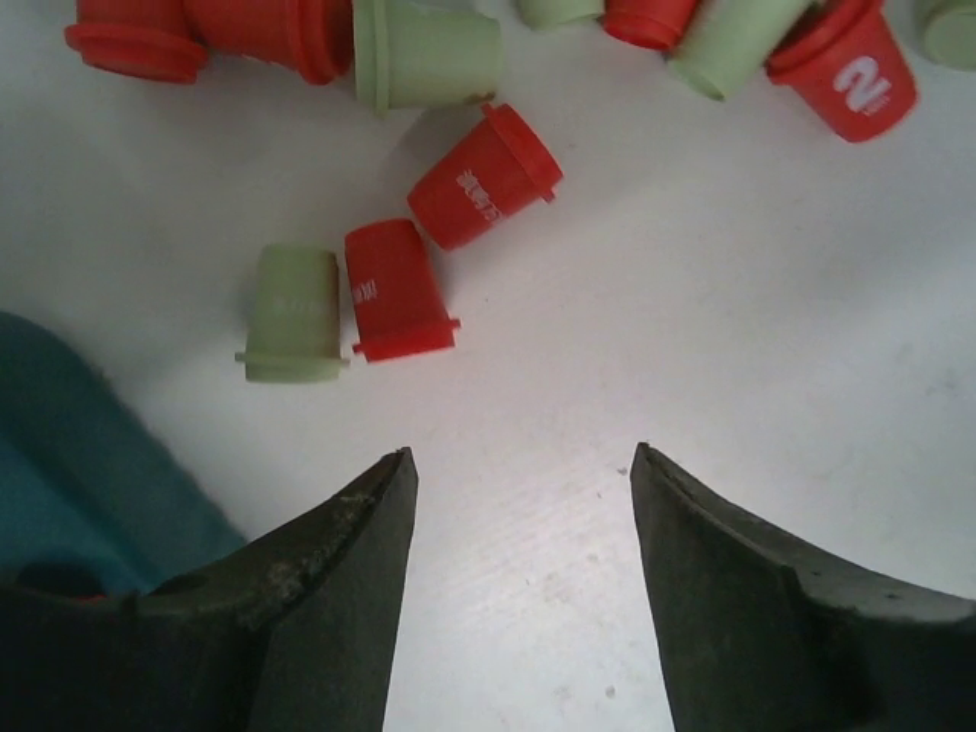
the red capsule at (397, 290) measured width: 0.027 m
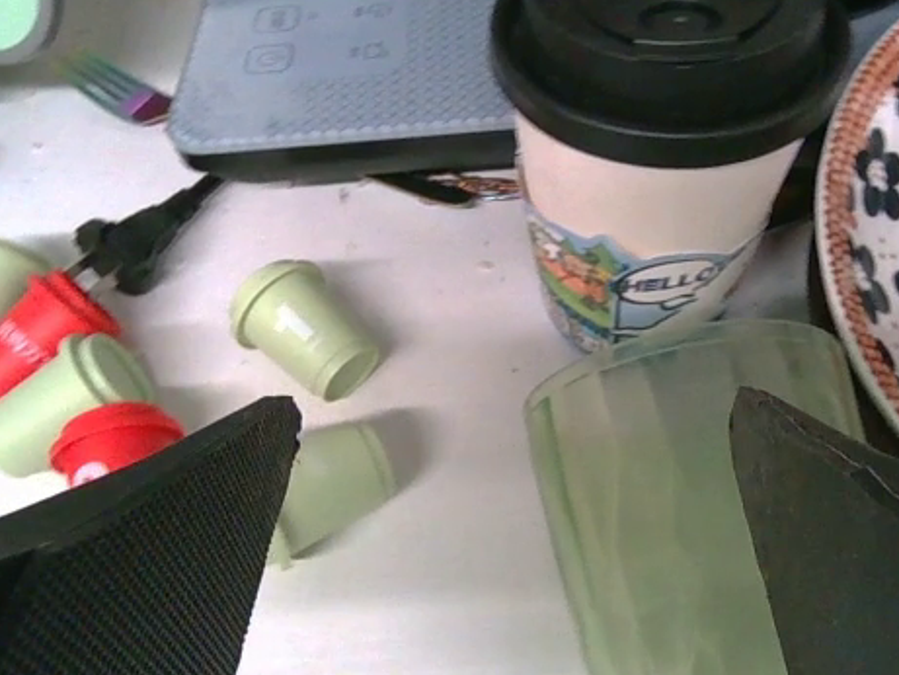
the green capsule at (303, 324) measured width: 0.028 m
